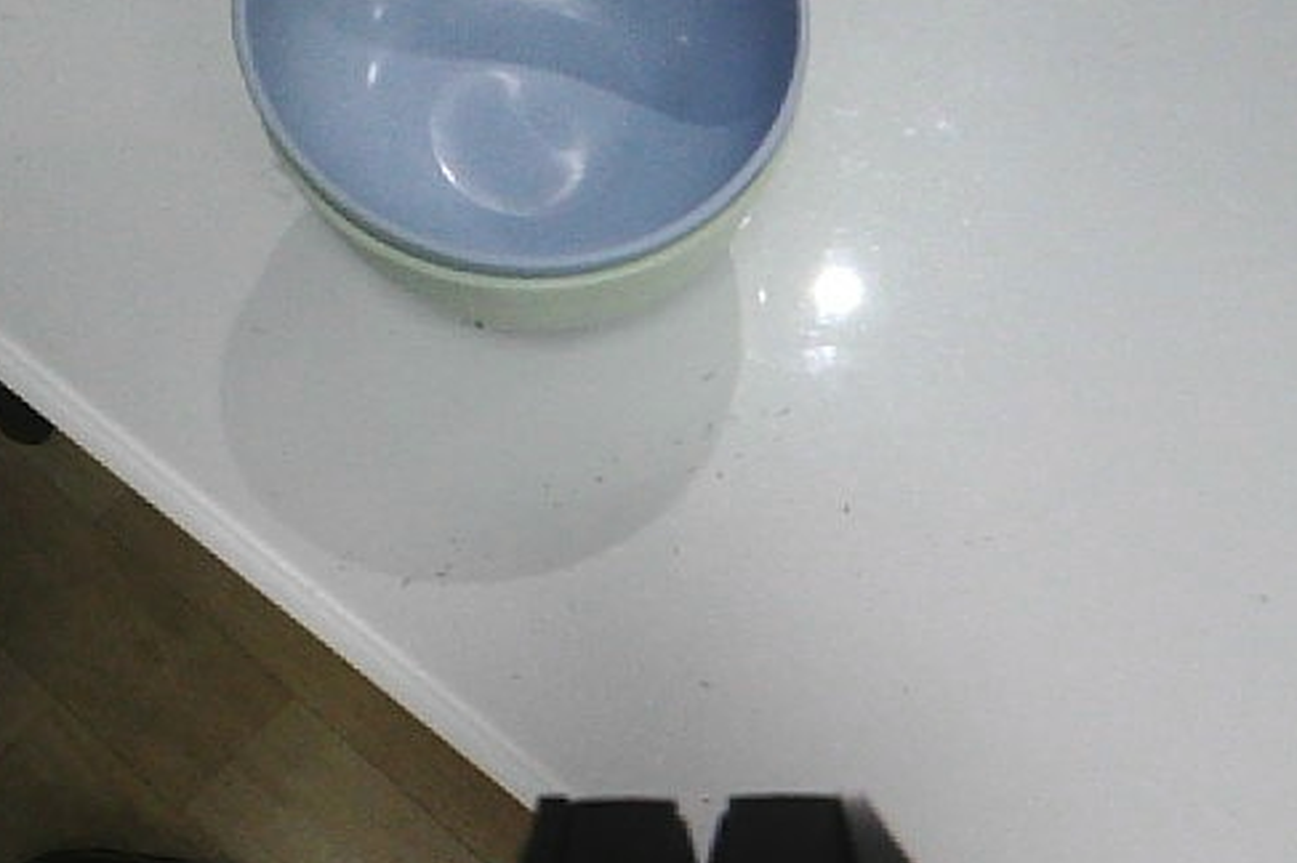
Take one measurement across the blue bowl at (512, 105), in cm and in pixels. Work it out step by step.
Actual size ≈ 12.3 cm
Edge pixels: (257, 105), (792, 105)
Size in pixels = 792 − 257 = 535 px
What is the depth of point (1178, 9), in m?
0.413
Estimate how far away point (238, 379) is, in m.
0.354
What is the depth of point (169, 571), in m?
1.197
